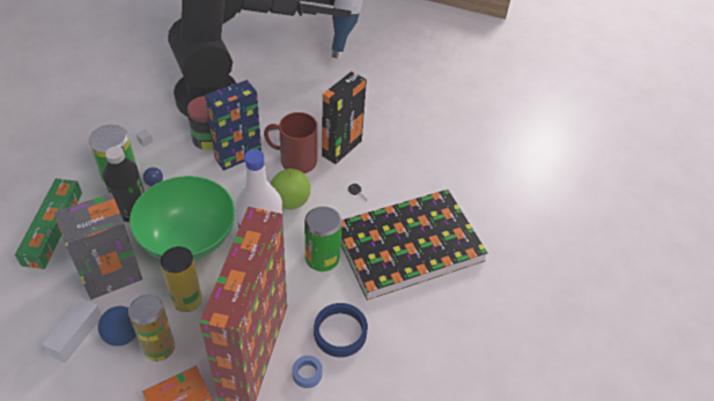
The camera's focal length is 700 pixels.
ok so the box at (247, 310) and the ball at (116, 326), which one is further away from the camera in this shot
the ball
Find the distance between the surface at (440, 267) and the camera. Give it in metres.
1.30 meters
Can you tell me whether the mug at (296, 148) or the surface at (254, 297) is closer to the camera?
the surface at (254, 297)
